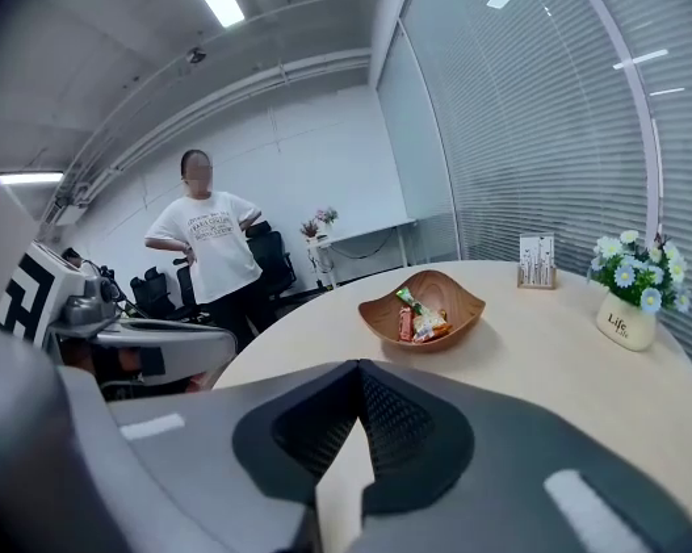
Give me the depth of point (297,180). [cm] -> 230.9 cm
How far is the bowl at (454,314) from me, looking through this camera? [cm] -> 38.4 cm
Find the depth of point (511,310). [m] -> 0.357 m
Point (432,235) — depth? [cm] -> 165.4 cm
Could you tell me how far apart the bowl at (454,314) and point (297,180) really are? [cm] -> 246.2 cm
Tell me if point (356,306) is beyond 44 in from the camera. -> Nope
